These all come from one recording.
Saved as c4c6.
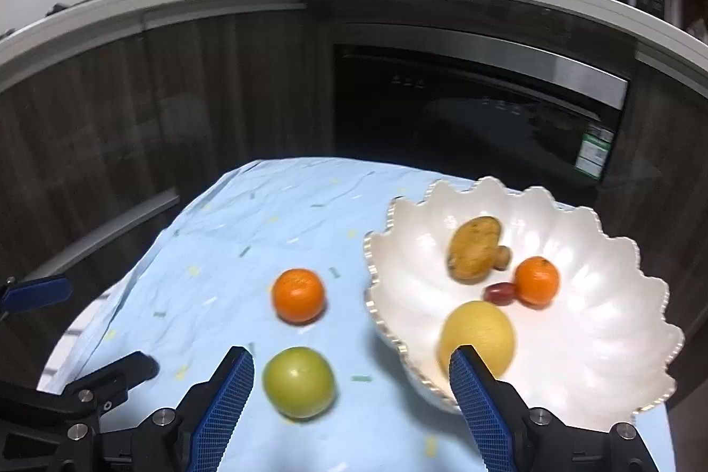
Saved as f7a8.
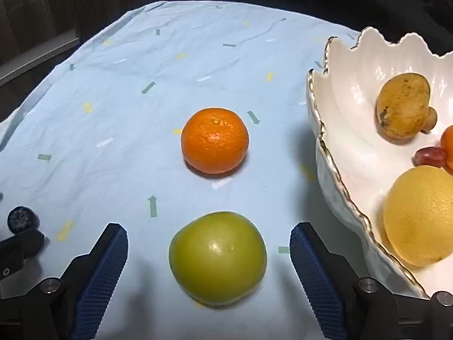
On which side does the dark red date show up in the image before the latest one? Right.
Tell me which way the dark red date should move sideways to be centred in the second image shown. Left.
